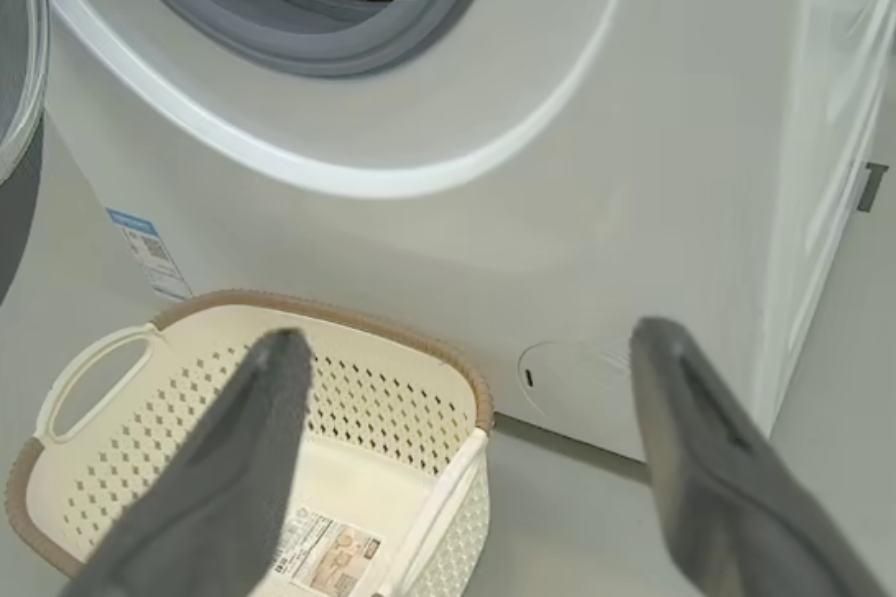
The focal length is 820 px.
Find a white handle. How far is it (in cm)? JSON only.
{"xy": [125, 337], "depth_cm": 57.0}
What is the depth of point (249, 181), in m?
0.587
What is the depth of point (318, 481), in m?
0.629
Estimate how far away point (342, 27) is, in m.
0.487
